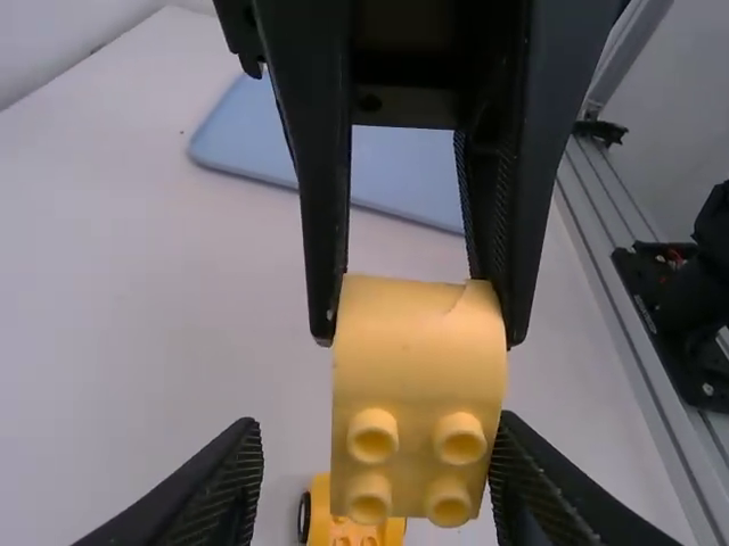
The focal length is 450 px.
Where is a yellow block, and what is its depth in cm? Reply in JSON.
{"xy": [418, 363], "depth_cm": 8.1}
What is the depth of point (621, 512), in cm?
5.7
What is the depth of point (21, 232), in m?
0.355
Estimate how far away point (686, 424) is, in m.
0.392
